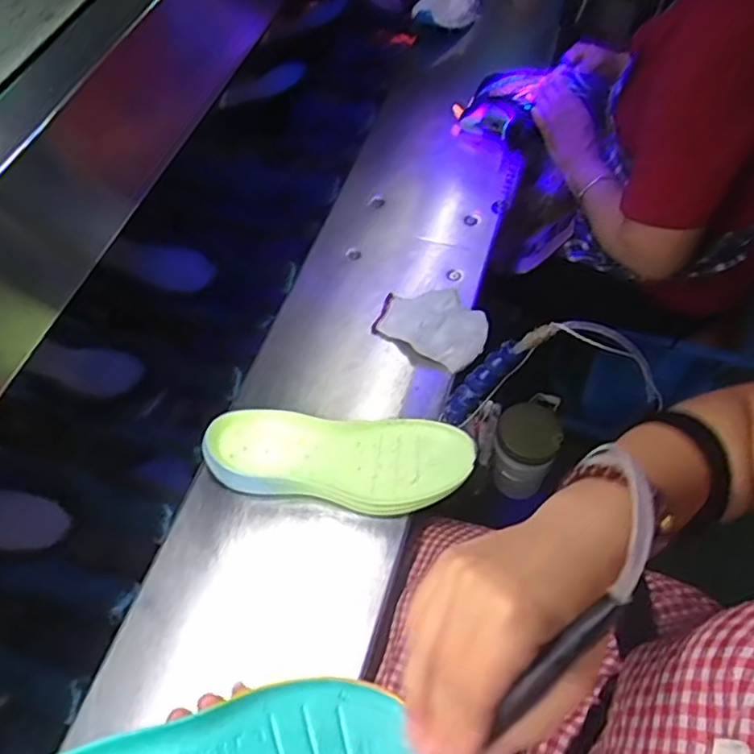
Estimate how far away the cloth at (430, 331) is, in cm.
76.7
